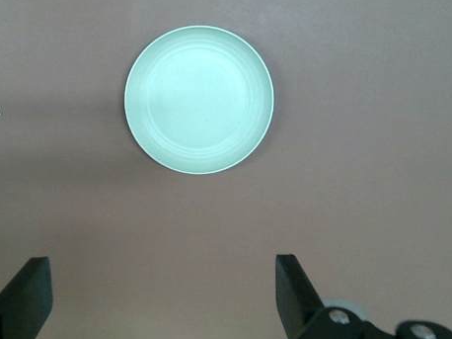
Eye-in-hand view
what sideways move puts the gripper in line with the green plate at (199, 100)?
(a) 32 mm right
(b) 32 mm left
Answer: (a)
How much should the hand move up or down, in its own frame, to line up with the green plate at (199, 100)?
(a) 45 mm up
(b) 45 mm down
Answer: (a)
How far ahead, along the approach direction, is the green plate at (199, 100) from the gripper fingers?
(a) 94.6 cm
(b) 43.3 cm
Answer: (b)
